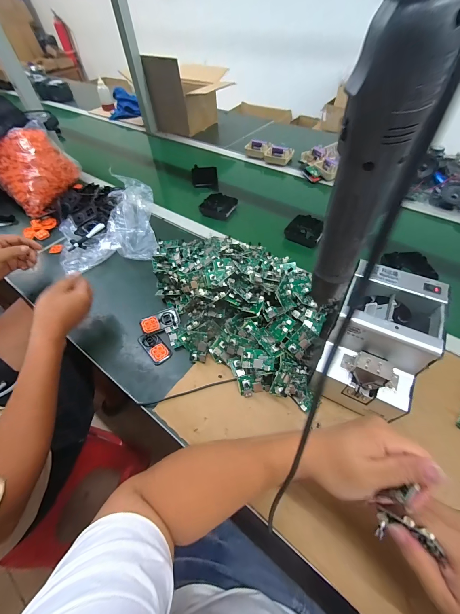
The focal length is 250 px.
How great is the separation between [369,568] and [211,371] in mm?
311

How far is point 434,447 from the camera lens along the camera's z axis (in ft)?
1.18

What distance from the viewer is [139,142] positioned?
1598 millimetres

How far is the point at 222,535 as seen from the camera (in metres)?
0.44

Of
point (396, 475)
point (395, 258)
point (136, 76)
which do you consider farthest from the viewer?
point (136, 76)

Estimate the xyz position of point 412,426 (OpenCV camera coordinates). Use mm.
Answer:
(269, 176, 375)

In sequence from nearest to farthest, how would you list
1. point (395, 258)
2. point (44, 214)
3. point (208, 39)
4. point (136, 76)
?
point (395, 258) < point (44, 214) < point (136, 76) < point (208, 39)

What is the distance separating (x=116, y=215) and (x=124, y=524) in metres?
0.69

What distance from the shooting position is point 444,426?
0.38m

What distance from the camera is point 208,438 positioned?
1.274 feet

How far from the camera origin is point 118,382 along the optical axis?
1.476 feet

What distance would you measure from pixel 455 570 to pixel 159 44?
227.6cm

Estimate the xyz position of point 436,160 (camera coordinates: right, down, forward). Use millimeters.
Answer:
(654, -463, 804)

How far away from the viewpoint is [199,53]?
152.8 cm

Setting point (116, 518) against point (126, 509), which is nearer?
point (116, 518)

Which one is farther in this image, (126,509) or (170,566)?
(126,509)

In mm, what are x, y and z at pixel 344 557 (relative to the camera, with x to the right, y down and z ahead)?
(136, 297, 301)

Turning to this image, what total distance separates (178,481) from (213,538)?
0.731ft

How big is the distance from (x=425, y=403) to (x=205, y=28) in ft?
6.83

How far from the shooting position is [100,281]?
1.984 ft

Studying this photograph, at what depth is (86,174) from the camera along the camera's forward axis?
92.5cm

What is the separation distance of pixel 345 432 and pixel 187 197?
4.525 ft
